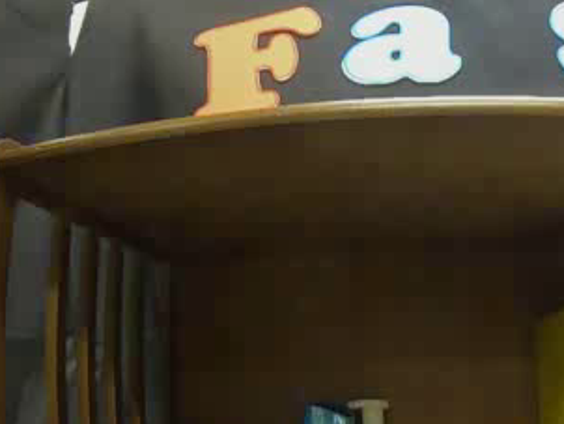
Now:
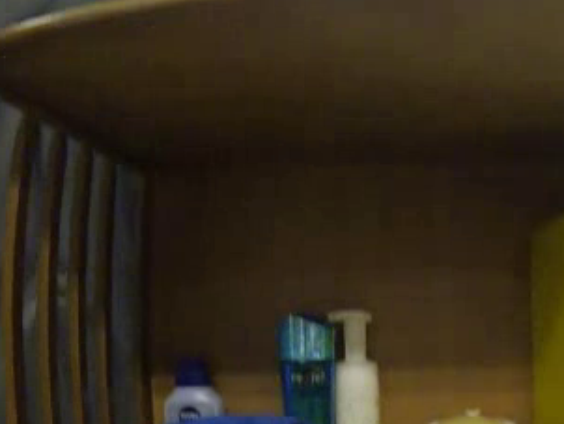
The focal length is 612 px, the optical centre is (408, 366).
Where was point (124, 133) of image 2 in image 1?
[151, 230]
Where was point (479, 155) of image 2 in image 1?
[485, 245]
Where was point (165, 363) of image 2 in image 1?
out of view
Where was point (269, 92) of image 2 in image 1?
[289, 199]
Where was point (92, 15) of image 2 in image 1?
[119, 137]
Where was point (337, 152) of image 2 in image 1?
[352, 244]
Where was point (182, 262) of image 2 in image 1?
[208, 348]
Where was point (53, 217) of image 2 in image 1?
[90, 315]
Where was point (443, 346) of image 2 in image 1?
out of view
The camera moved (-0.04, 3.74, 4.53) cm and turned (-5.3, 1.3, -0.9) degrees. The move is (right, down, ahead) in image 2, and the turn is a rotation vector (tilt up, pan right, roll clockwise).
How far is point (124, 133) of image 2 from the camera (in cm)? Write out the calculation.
Match in image 1: (151, 230)
Lens distortion: too large to triangulate
Depth ≈ 46.4 cm
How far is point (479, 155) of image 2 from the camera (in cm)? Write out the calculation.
Match in image 1: (485, 245)
Lens distortion: too large to triangulate
Depth ≈ 59.4 cm
